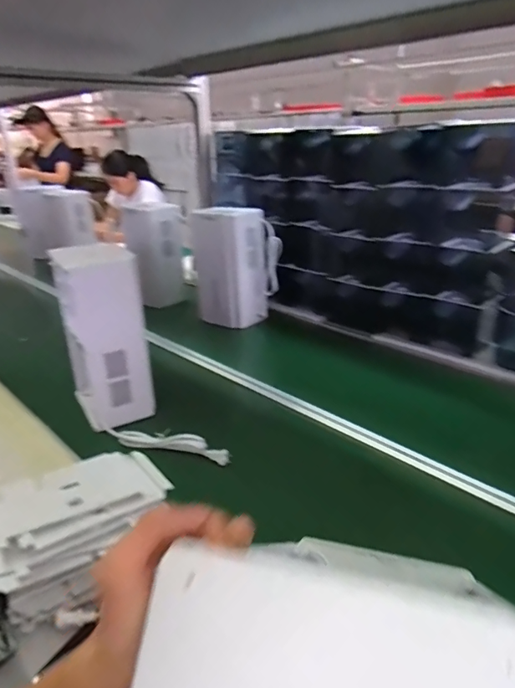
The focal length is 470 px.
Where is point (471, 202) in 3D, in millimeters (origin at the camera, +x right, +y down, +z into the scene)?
(586, -385, 1291)

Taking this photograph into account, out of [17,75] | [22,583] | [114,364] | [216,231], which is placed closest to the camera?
[22,583]

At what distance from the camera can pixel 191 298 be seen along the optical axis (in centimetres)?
214.3

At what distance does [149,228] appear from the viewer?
5.960 feet

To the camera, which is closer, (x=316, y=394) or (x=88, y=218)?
(x=316, y=394)

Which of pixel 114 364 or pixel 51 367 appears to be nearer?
pixel 114 364

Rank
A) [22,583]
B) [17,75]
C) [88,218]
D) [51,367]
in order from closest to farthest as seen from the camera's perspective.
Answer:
[22,583] < [17,75] < [51,367] < [88,218]

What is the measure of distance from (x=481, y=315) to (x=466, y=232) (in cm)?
25.6

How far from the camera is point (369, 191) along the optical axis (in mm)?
1495

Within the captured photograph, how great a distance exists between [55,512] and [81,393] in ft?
1.885

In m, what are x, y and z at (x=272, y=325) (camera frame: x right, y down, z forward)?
(0.055, -0.067, 1.678)

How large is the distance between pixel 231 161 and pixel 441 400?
49.27 inches

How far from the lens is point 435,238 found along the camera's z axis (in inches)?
58.17

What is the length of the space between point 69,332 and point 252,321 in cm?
73.7

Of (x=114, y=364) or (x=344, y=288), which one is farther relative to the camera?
(x=344, y=288)

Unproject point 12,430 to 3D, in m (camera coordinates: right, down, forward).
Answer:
(-0.569, 0.201, 1.099)

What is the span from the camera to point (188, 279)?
213.6 centimetres

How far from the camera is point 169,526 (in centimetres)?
27.6

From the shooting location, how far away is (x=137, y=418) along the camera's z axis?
3.609 ft

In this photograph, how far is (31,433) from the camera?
1111 millimetres

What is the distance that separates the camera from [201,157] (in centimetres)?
187.5

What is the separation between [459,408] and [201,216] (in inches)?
42.26

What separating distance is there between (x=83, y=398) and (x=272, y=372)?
0.575m
